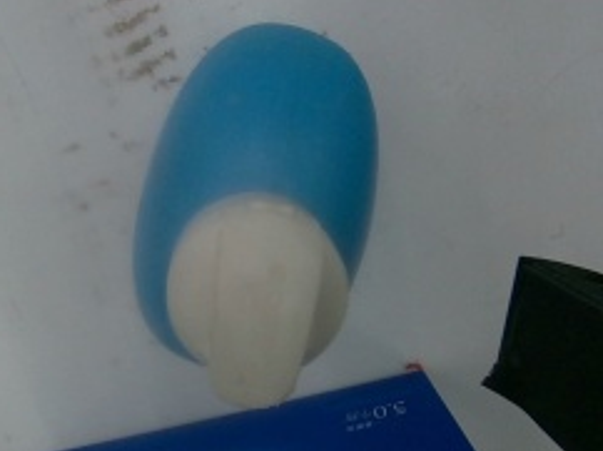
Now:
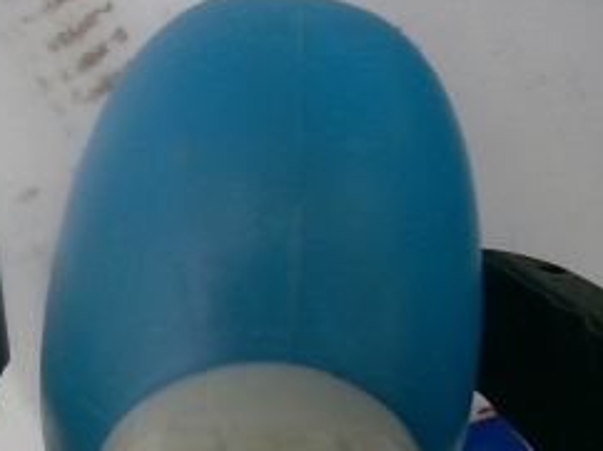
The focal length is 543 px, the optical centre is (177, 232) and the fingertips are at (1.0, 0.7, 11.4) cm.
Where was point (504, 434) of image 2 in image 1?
[421, 381]
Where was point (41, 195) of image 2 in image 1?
[81, 149]
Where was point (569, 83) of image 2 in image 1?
[498, 112]
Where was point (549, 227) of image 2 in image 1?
[471, 224]
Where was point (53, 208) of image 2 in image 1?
[91, 161]
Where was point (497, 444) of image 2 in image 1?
[414, 388]
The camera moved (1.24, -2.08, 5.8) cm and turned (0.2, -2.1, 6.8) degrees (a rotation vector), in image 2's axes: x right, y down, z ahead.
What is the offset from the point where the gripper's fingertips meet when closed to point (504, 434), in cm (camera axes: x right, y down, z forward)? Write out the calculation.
Match in image 1: (421, 381)
Lens distortion: small
Corrected for the turn = (421, 381) rotated by (-0.2, 2.1, -6.8) degrees = (462, 354)
Parallax in y = 354 - 434 = -80 px
Pixels from centre = 354 - 232 = 122 px
Depth = (focal length × move down - pixels from centre × move ahead) / parallax = (543 × (-2.08) - 122 × 5.8) / (-80) = (-1129.44 - 707.6) / (-80) = -1837.04 / (-80) = 23.0 cm
Right of the camera ≈ 14.0 cm
Down from the camera ≈ 8.7 cm
From the fingertips = (right, down, depth) - fingertips = (14.0, 8.7, 23.0) - (1.0, 0.7, 11.4) = (13.0, 8.0, 11.6) cm
Between the fingers? no
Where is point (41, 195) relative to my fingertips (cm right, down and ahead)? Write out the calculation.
Match in image 1: (81, 149)
Lens distortion: small
Corrected for the turn = (81, 149) rotated by (-0.2, 2.1, -6.8) degrees = (92, 162)
Parallax in x = 92 - 41 = 51 px
Pixels from centre = 92 - 177 = -85 px
Depth = (focal length × move right - pixels from centre × move ahead) / parallax = (543 × 1.24 - (-85) × 5.8) / 51 = (673.32 - (-493)) / 51 = 1166.32 / 51 = 22.9 cm
Right of the camera = (x - centre x) × depth / focal length = (41 - 177) × 22.9 / 543 = -5.7 cm
Down from the camera = (y - centre y) × depth / focal length = (195 - 232) × 22.9 / 543 = -1.6 cm
From the fingertips = (right, down, depth) - fingertips = (-5.7, -1.6, 22.9) - (1.0, 0.7, 11.4) = (-6.7, -2.3, 11.5) cm
Between the fingers? no
